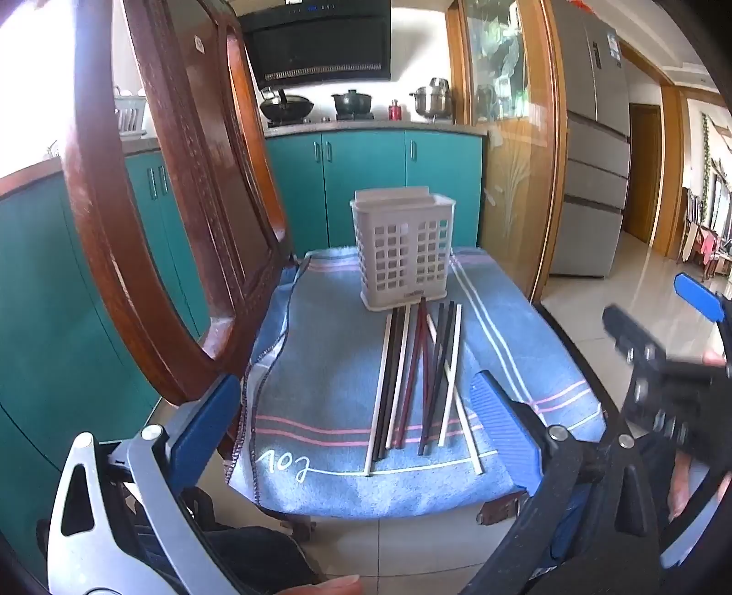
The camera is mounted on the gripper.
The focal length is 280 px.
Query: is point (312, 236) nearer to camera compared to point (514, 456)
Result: no
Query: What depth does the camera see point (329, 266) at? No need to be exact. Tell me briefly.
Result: I'd estimate 49 centimeters.
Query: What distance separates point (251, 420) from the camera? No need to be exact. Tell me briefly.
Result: Its depth is about 22 centimeters.
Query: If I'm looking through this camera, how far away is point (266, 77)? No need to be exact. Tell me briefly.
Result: Looks like 137 centimeters.
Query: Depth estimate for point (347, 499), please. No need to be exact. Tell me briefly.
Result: The camera is 17 centimeters from point (347, 499).
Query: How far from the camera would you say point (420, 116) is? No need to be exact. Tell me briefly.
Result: That's 156 centimeters.
